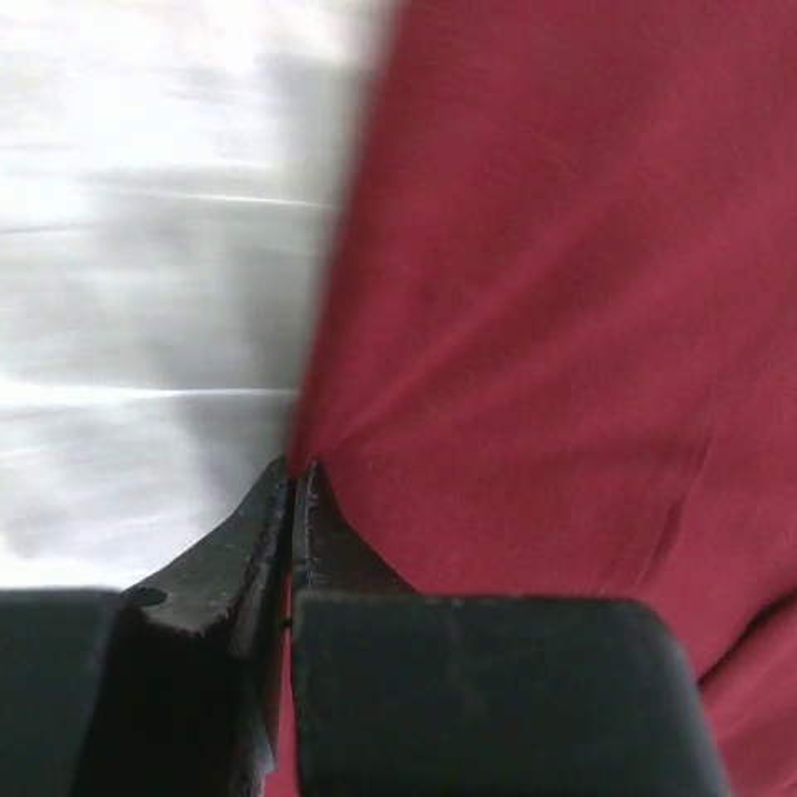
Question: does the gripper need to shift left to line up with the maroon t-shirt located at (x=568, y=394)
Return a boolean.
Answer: False

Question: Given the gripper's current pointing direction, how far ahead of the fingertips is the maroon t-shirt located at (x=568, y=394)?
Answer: 1.6 cm.

